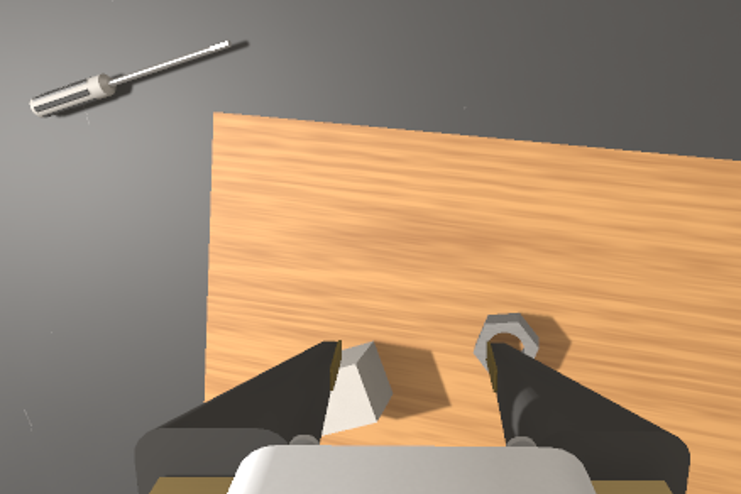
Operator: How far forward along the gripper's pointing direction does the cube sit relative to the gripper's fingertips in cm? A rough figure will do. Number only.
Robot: 9
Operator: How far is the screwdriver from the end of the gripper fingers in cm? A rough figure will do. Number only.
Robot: 23
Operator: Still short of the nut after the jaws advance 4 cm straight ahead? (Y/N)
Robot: Y
